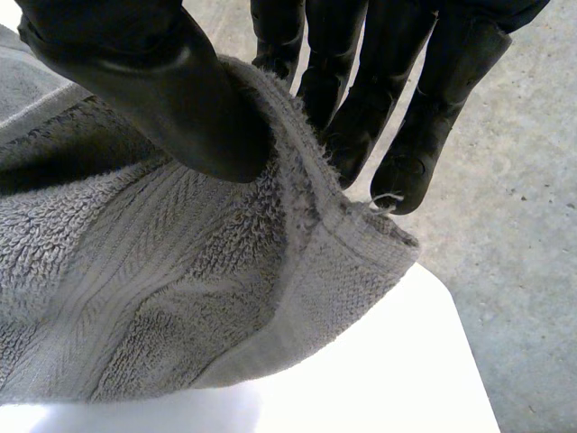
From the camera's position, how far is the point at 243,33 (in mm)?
669

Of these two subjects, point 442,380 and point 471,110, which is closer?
point 442,380

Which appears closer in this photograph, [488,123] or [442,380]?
[442,380]

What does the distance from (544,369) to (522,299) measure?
0.156 m

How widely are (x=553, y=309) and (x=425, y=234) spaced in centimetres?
27.0

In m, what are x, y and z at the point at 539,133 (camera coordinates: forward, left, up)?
(0.589, -0.426, 0.133)

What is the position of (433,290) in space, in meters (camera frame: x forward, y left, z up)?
(0.614, -0.256, -0.134)

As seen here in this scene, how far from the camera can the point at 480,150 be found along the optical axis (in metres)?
0.619

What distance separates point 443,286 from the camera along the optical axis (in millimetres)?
659

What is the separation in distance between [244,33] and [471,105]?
429 mm

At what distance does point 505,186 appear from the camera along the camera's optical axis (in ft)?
2.048

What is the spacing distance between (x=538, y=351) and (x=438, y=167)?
0.415 metres

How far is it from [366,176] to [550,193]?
31.4cm

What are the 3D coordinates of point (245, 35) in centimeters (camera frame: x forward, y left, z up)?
(66.9, 7.5, 33.6)

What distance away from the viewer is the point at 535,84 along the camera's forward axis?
0.572m

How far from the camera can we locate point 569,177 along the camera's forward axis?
23.40 inches

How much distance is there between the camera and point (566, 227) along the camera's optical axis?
2.020 feet

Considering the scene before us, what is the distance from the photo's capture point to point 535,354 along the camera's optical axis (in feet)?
2.260

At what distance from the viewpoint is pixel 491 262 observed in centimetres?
66.5

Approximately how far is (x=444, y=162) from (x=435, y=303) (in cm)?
25.1
